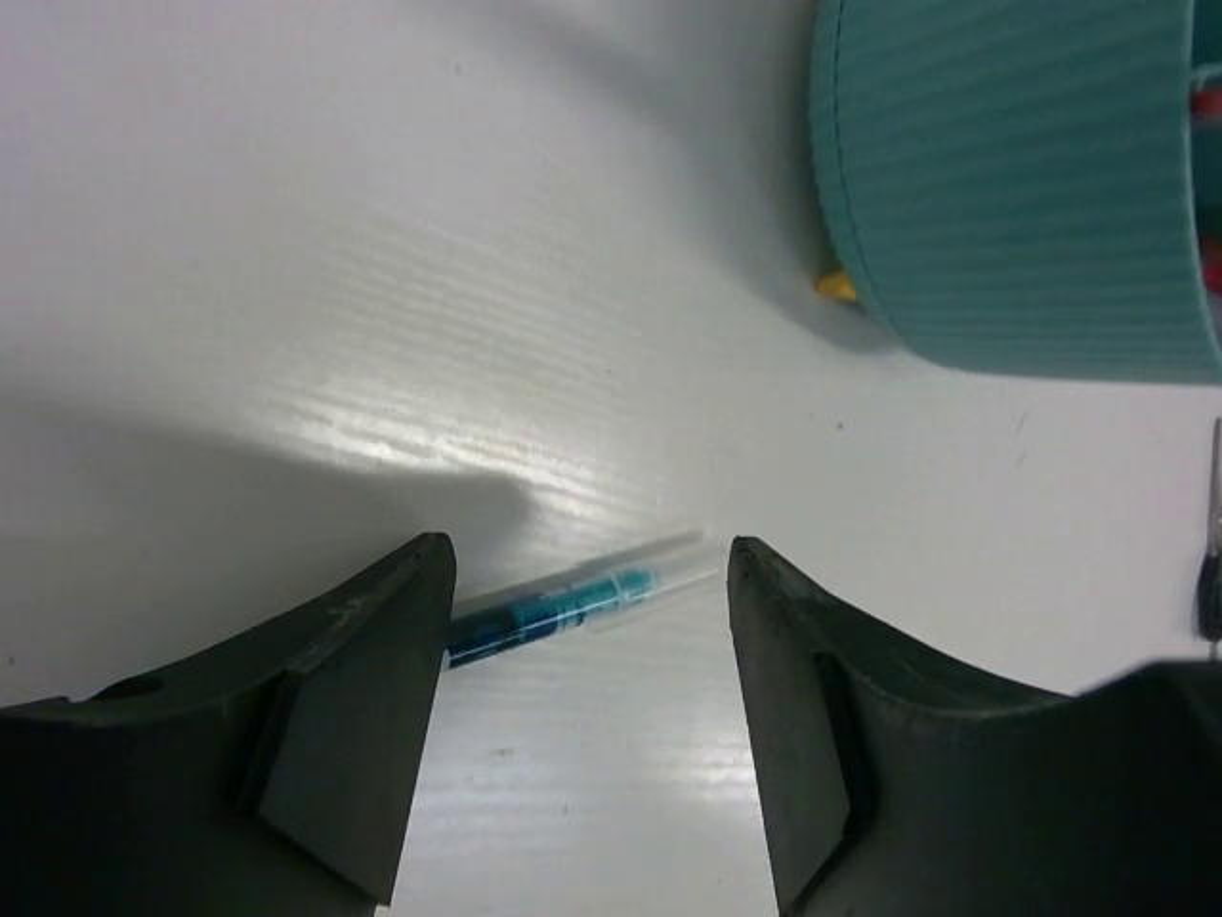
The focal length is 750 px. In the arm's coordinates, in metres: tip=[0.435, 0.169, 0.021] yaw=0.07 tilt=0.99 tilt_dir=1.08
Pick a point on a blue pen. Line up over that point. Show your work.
Blue pen: at (516, 621)
Where the gripper would land: (527, 534)
Error right in the picture ~ -0.005 m
Error up in the picture ~ -0.019 m
Picture right, in the arm's axes = (cos(yaw), sin(yaw)) = (cos(0.07), sin(0.07)) = (0.998, 0.070)
Picture up, in the arm's axes = (-sin(yaw), cos(yaw)) = (-0.070, 0.998)
Move = error right * picture right + error up * picture up = -0.005 * (0.998, 0.070) + (-0.019) * (-0.070, 0.998) = (-0.004, -0.019) m
Target = tip + move = (0.435, 0.169) + (-0.004, -0.019) = (0.431, 0.150) m
Length of the move = sqrt((-0.004)**2 + (-0.019)**2) = 0.019 m
Already lined up (within 0.02 m)? 0.019 < 0.02, so yes
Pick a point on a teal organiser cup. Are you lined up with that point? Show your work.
Teal organiser cup: at (1007, 148)
Where the gripper would land: (527, 534)
Error right in the picture ~ 0.072 m
Error up in the picture ~ 0.079 m
Picture right, in the arm's axes = (cos(yaw), sin(yaw)) = (cos(0.07), sin(0.07)) = (0.998, 0.070)
Picture up, in the arm's axes = (-sin(yaw), cos(yaw)) = (-0.070, 0.998)
Move = error right * picture right + error up * picture up = 0.072 * (0.998, 0.070) + 0.079 * (-0.070, 0.998) = (0.066, 0.084) m
Target = tip + move = (0.435, 0.169) + (0.066, 0.084) = (0.501, 0.253) m
Length of the move = sqrt(0.066**2 + 0.084**2) = 0.107 m
Lined up (within 0.02 m)? 0.107 >= 0.02, so no
